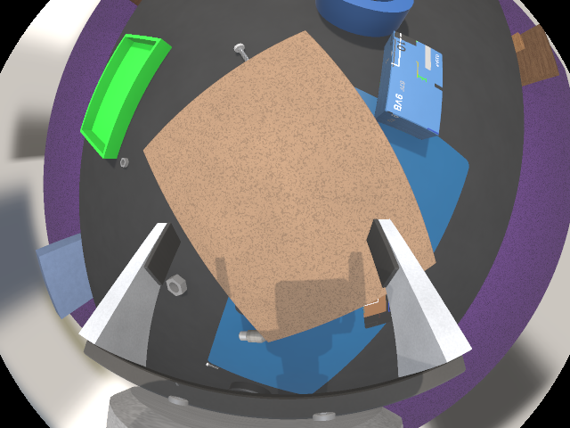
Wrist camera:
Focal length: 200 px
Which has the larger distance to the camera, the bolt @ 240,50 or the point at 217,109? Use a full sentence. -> Looking at the bolt @ 240,50 and the point at 217,109, the one further back is the bolt @ 240,50.
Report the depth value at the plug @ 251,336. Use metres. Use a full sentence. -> From where the picture was taken, the plug @ 251,336 is about 0.224 m away.
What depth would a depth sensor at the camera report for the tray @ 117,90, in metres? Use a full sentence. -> Seen from the camera, the tray @ 117,90 lies at a depth of 0.191 m.
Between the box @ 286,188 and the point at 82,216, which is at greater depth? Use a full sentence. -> Of the pair the box @ 286,188 and the point at 82,216, the one farther out is the point at 82,216.
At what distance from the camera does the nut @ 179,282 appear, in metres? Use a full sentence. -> The distance from the camera to the nut @ 179,282 comes out to 0.228 m.
